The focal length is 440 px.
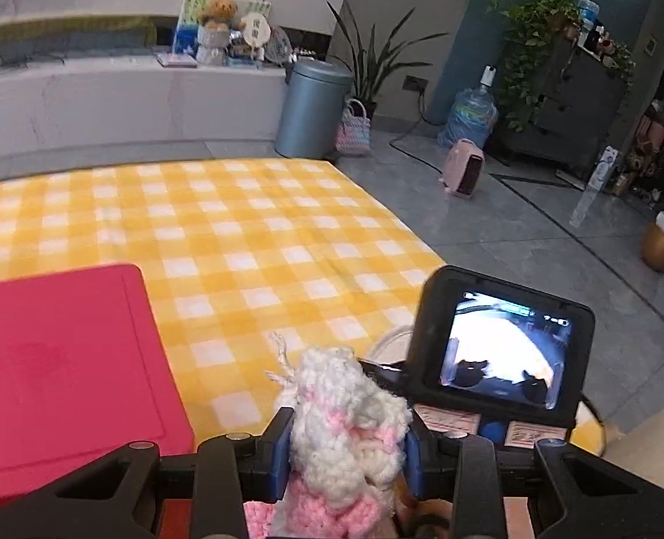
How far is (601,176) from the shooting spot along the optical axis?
3009 millimetres

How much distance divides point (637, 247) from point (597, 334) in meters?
1.480

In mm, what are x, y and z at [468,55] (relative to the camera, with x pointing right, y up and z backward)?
(777, 1274, -2308)

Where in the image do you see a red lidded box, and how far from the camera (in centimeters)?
(34, 379), 13.9 centimeters

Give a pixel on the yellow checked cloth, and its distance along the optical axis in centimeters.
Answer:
(230, 237), 44.8 centimeters

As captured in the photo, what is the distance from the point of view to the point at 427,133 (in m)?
2.554

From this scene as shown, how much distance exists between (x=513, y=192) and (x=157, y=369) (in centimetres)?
231.8

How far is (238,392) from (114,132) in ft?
4.962

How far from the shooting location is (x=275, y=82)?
166.9 cm

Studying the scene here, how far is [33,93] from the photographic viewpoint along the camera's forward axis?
1202 millimetres

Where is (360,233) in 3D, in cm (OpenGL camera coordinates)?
(3.3, 4.3, -52.4)

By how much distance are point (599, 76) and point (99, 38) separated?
2965 millimetres

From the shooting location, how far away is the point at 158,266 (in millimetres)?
383

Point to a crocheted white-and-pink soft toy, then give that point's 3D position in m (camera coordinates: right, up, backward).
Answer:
(342, 420), at (0.003, -0.042, -0.118)

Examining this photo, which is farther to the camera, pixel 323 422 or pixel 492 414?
pixel 492 414

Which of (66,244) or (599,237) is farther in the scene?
(599,237)

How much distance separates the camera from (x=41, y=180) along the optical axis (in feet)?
1.501

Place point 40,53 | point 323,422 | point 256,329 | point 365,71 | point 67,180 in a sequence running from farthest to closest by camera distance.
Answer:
1. point 365,71
2. point 40,53
3. point 67,180
4. point 256,329
5. point 323,422

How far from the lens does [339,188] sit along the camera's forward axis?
61.8 centimetres

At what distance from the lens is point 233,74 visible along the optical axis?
156.6 centimetres
